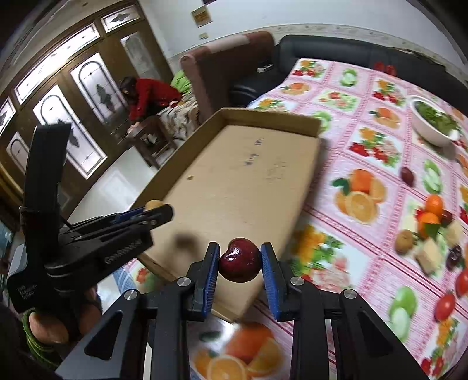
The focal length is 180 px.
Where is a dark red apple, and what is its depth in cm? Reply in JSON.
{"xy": [240, 260], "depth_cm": 10.8}
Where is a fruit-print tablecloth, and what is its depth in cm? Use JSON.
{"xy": [365, 152], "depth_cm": 23.7}
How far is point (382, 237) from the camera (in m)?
0.162
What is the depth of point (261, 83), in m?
1.150
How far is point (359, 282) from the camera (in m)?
0.144
